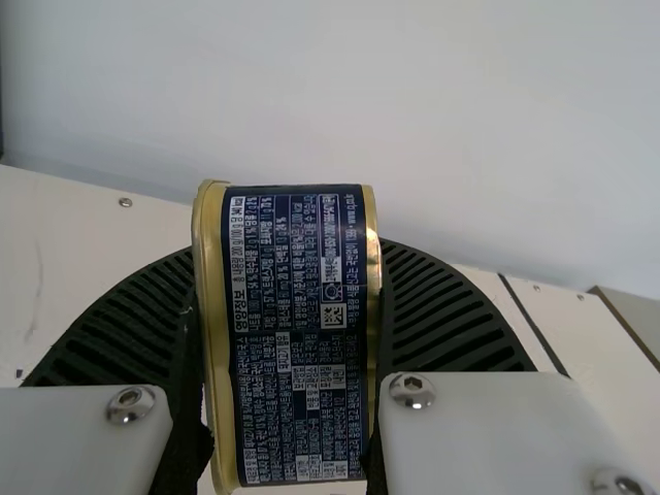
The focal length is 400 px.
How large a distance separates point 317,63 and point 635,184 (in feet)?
1.845

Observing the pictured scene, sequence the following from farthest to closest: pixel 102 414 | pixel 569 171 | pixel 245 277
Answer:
pixel 569 171 > pixel 245 277 > pixel 102 414

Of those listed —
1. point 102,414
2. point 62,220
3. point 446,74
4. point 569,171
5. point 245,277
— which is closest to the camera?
point 102,414

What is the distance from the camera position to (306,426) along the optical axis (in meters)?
0.109

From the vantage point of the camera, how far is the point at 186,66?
41.7 centimetres

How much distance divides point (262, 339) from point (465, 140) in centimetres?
52.3

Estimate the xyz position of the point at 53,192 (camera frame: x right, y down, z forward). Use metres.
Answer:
(-0.292, -0.051, 0.419)

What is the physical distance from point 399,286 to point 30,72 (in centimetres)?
45.6

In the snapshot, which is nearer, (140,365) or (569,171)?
(140,365)

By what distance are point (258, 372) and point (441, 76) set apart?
18.74 inches

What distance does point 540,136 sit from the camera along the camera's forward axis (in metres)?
0.565

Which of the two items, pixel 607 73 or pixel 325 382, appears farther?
pixel 607 73

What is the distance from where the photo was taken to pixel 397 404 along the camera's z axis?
66mm

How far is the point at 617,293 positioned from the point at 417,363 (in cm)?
99.3

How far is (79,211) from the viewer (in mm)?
418

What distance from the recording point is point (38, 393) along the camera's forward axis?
67 mm

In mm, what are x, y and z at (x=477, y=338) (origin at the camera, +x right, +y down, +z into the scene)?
(32, 21, 87)

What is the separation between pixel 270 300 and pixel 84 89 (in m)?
0.425

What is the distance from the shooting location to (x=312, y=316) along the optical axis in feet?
0.341

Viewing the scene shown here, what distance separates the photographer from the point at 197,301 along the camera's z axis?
4.05 inches

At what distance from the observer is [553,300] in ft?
2.423

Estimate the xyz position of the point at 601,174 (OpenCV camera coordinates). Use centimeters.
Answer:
(42.6, -10.4, 62.5)

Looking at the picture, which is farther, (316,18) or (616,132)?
(616,132)
